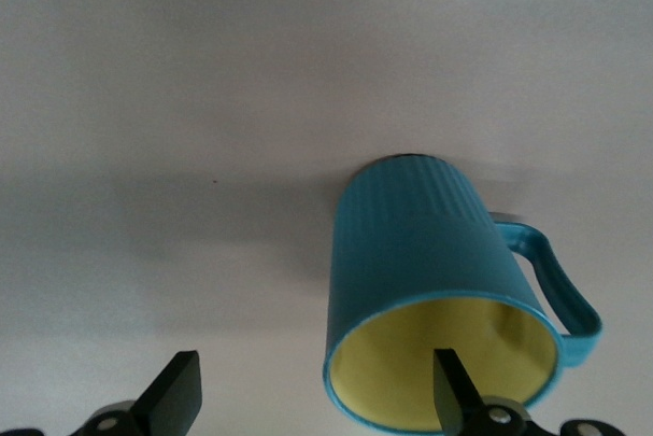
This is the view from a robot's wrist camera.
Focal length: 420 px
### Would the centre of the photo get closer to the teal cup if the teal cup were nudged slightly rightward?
no

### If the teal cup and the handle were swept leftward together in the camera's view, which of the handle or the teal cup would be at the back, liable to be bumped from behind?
the handle

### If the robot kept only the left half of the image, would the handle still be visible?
no

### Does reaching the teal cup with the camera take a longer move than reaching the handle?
no

